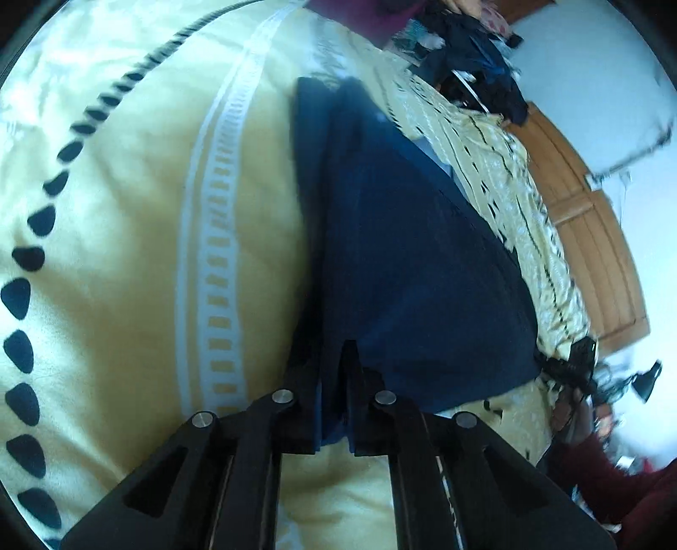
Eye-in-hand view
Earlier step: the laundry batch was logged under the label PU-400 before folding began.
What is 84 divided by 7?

It is 12.

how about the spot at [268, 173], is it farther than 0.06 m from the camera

Yes.

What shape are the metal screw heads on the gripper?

The screw heads are round.

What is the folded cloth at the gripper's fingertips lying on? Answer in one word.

Bedspread

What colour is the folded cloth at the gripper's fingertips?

The folded cloth is dark navy blue.

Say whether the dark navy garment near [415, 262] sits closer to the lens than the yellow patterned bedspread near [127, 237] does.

No.

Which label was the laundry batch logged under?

The laundry batch was logged under PU-400.

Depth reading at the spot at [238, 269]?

0.112 m.

